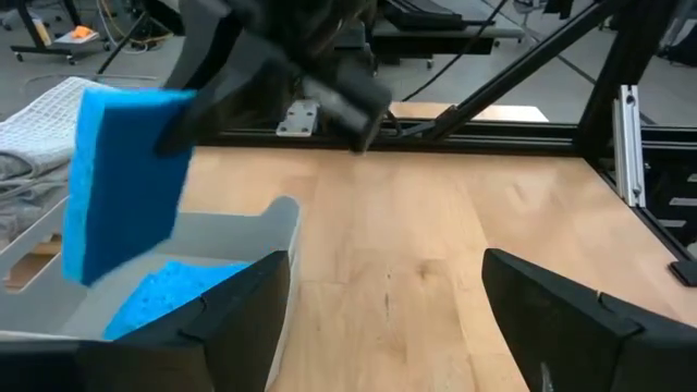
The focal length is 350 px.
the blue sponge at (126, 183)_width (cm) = 5.5
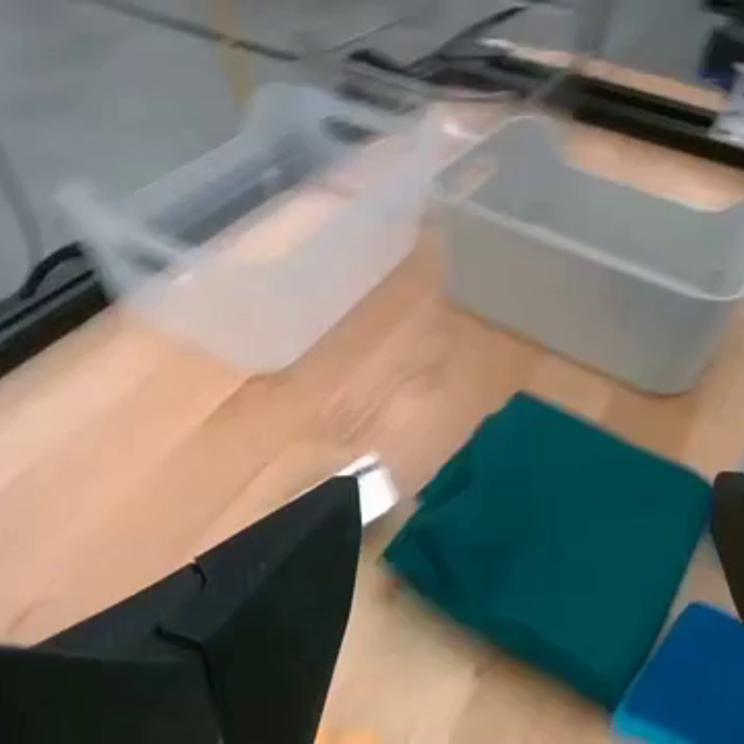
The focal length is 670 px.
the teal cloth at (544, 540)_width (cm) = 11.8
